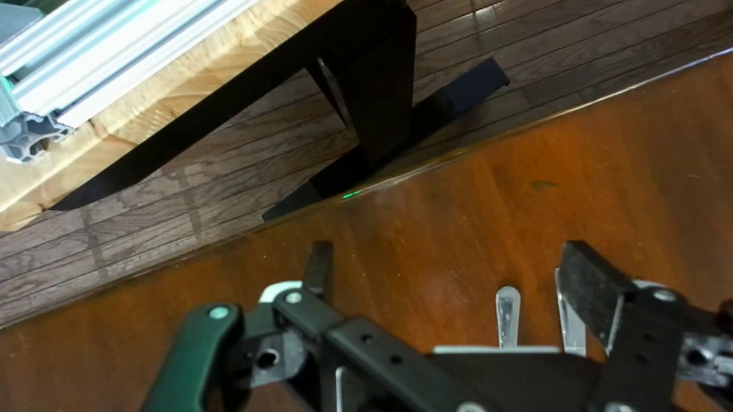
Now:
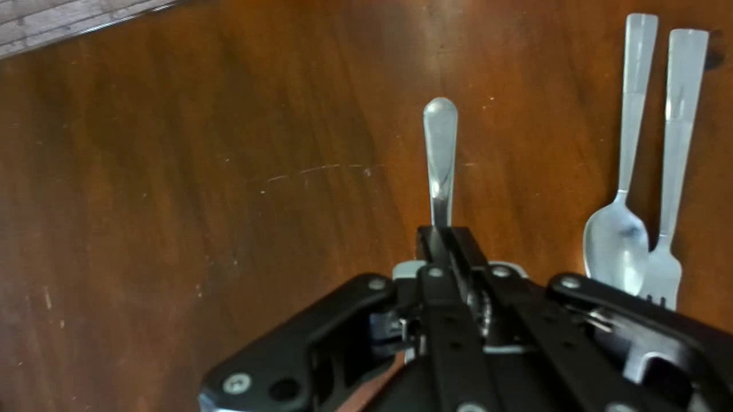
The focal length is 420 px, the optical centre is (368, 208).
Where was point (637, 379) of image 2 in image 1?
on the gripper
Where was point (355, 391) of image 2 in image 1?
on the gripper
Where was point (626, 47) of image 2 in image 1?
[558, 300]
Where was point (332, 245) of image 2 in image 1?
out of view
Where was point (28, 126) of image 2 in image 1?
out of view
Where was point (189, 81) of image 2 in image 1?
[134, 365]
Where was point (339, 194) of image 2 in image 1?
out of view
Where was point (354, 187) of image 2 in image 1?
out of view
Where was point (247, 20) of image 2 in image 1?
[189, 298]
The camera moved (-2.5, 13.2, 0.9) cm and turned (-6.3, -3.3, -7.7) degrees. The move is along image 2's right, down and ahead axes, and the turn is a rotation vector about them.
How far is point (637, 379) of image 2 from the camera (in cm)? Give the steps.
Match in image 1: it moves with the camera, so can't triangulate
Estimated depth ≈ 10.1 cm
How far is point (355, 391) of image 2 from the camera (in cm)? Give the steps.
Match in image 1: it moves with the camera, so can't triangulate
Estimated depth ≈ 11.5 cm
